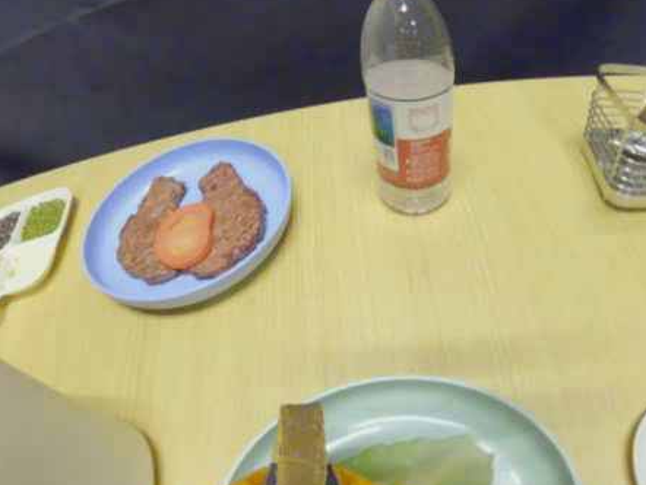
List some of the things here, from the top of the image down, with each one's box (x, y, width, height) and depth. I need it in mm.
blue plate: [82, 139, 210, 171], 446 mm
brown meat patty: [189, 162, 77, 117], 405 mm
brown meat patty: [117, 177, 70, 106], 402 mm
tomato slice: [153, 202, 60, 68], 388 mm

